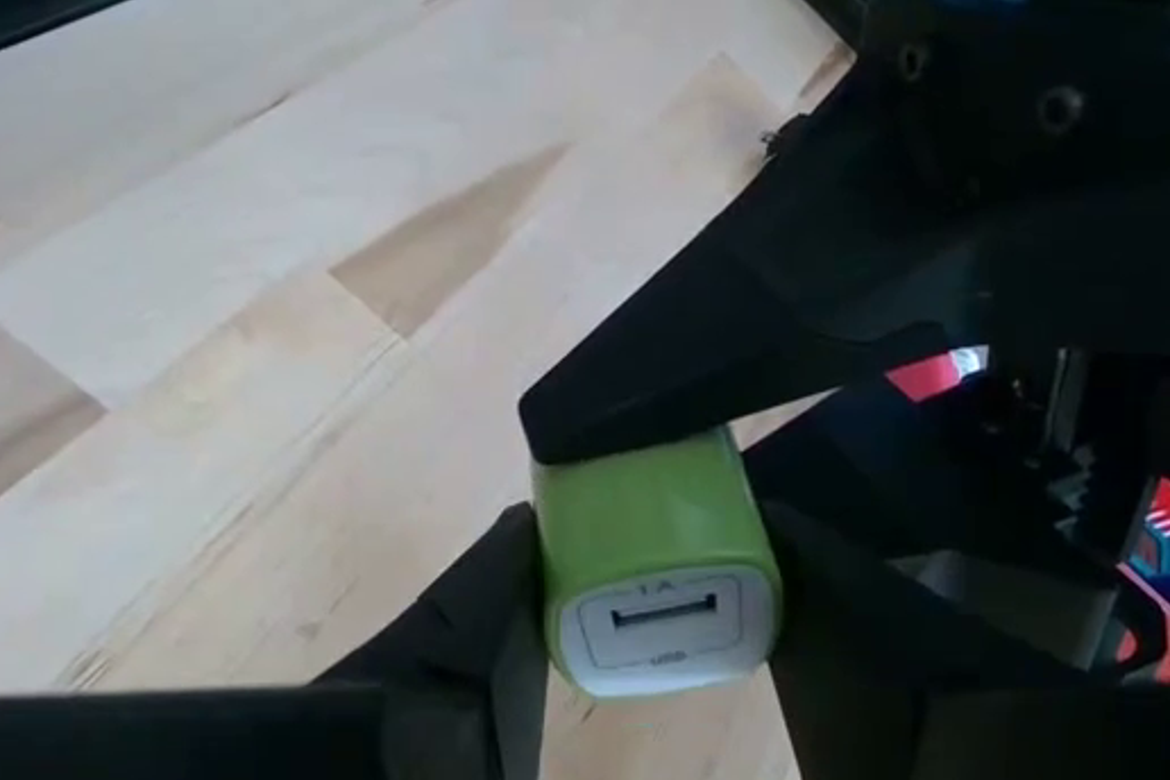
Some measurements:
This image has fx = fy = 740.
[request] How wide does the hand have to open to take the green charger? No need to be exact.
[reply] About 3 centimetres across.
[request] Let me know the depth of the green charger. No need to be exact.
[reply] Roughly 8 centimetres from the viewpoint.
